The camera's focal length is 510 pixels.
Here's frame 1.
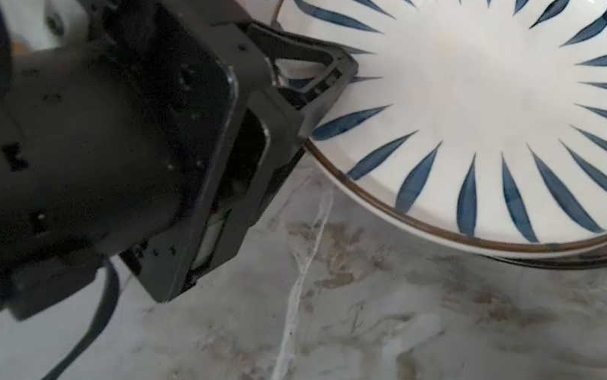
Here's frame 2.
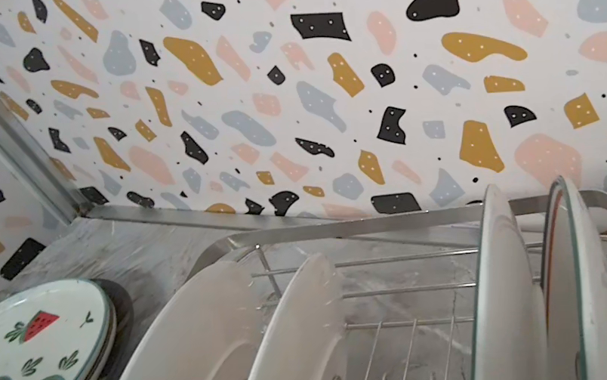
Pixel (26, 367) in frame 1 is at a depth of 30 centimetres.
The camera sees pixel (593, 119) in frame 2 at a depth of 35 centimetres.
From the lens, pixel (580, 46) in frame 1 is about 24 centimetres away.
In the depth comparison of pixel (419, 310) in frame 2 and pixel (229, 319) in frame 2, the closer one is pixel (229, 319) in frame 2.
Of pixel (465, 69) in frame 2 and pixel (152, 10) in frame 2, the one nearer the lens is pixel (465, 69) in frame 2.
